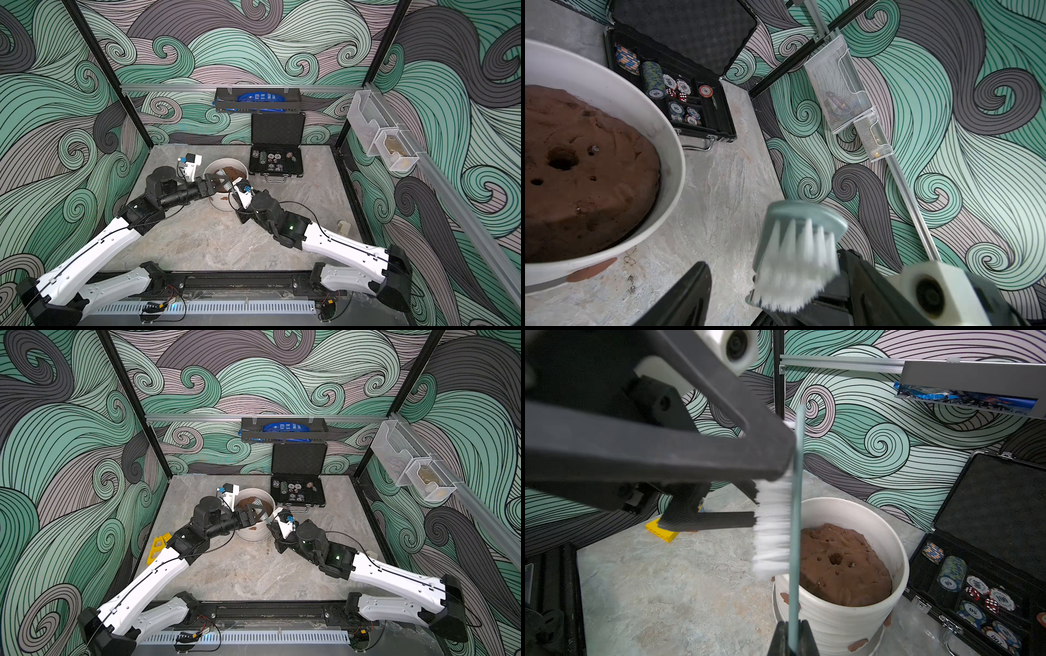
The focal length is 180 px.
1. Fingertips to the ceramic pot at (x=672, y=169), what's the distance?
[1] 5 inches
[2] 9 inches
2
